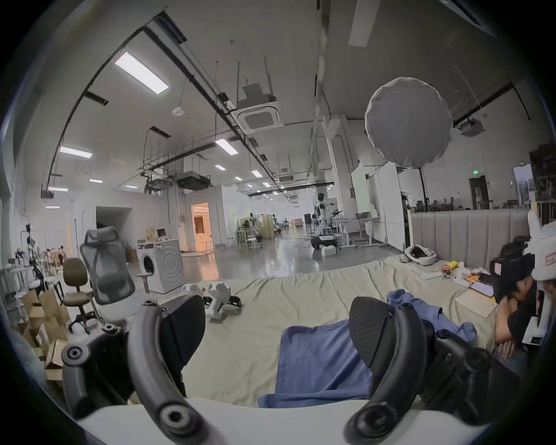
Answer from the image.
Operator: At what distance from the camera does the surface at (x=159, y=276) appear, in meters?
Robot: 2.013 meters
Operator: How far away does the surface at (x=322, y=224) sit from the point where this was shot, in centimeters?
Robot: 440.1 centimeters
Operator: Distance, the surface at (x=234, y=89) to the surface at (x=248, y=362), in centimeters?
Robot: 602.1 centimeters
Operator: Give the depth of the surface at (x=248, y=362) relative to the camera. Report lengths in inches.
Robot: 15.7 inches
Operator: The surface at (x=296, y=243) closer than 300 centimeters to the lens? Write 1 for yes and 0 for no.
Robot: 0
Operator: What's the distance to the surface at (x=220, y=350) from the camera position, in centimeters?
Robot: 45.6 centimeters
